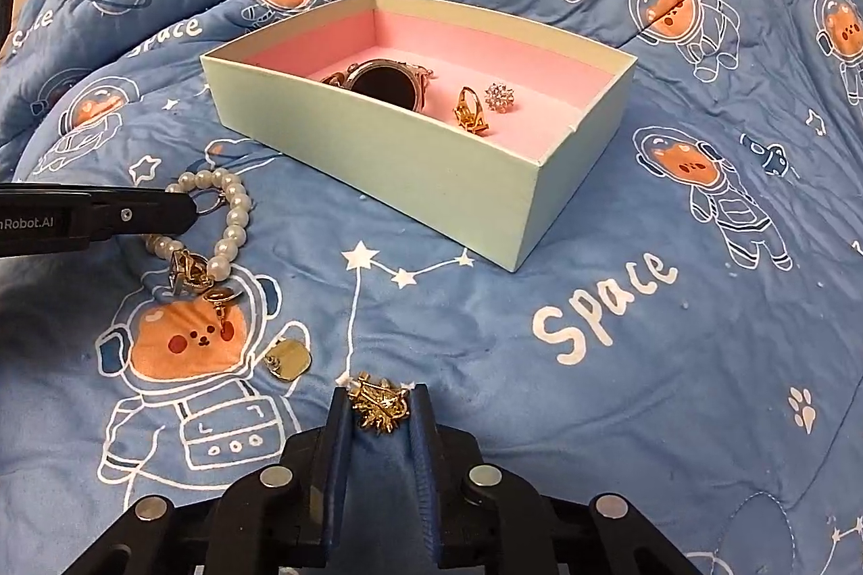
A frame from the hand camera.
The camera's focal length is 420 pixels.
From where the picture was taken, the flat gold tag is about thirteen centimetres away.
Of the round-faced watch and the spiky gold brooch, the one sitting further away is the round-faced watch.
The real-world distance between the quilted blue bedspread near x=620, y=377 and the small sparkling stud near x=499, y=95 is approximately seventeen centimetres.
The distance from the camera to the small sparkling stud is twenty-one centimetres.
